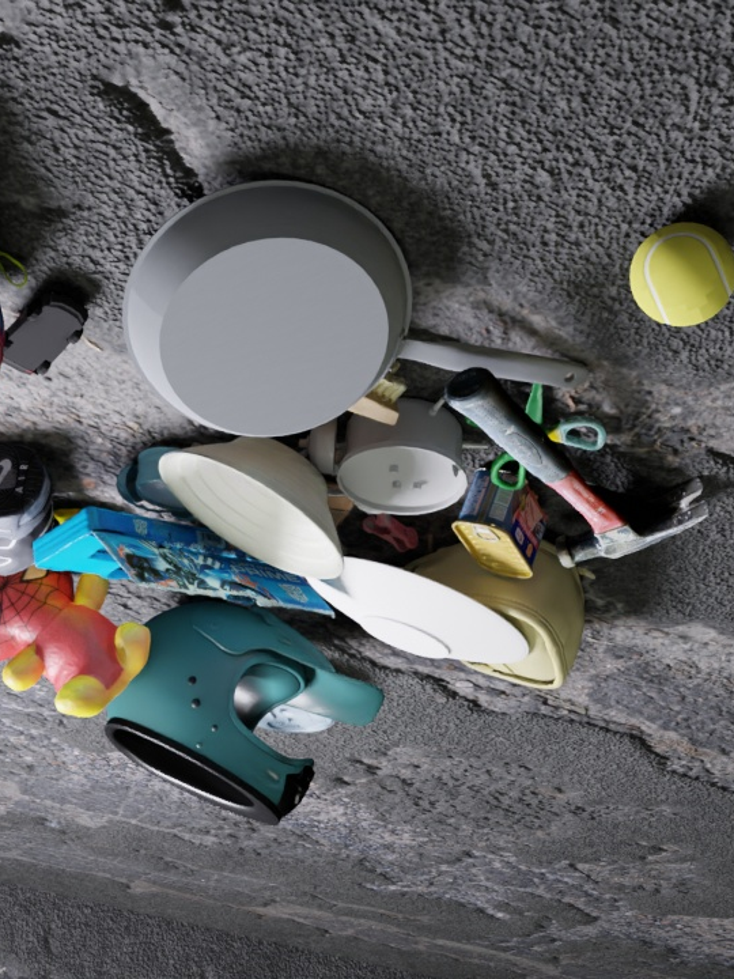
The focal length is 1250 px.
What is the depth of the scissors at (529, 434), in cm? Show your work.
Opposite edges: (449, 383), (597, 450)
Physical size parallel to the image plane ≈ 13.1 cm
Apparent size = √((597 - 449)² + (450 - 383)²) = 162 px
Distance from the camera = focal length × physical size / apparent size = 1250 × 13.1 / 162 = 101.1 cm
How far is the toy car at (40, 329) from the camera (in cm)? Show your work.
Opposite edges: (79, 290), (13, 368)
Physical size parallel to the image plane ≈ 7.7 cm
Apparent size = √((79 - 13)² + (368 - 290)²) = 102 px
Distance from the camera = focal length × physical size / apparent size = 1250 × 7.7 / 102 = 94.4 cm
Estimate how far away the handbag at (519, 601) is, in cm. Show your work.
Opposite edges: (412, 571), (579, 572)
Physical size parallel to the image plane ≈ 16.6 cm
Apparent size = √((579 - 412)² + (572 - 571)²) = 167 px
Distance from the camera = focal length × physical size / apparent size = 1250 × 16.6 / 167 = 124.3 cm
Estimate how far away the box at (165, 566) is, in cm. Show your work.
Opposite edges: (32, 551), (326, 602)
Physical size parallel to the image plane ≈ 27.7 cm
Apparent size = √((326 - 32)² + (602 - 551)²) = 298 px
Distance from the camera = focal length × physical size / apparent size = 1250 × 27.7 / 298 = 116.2 cm
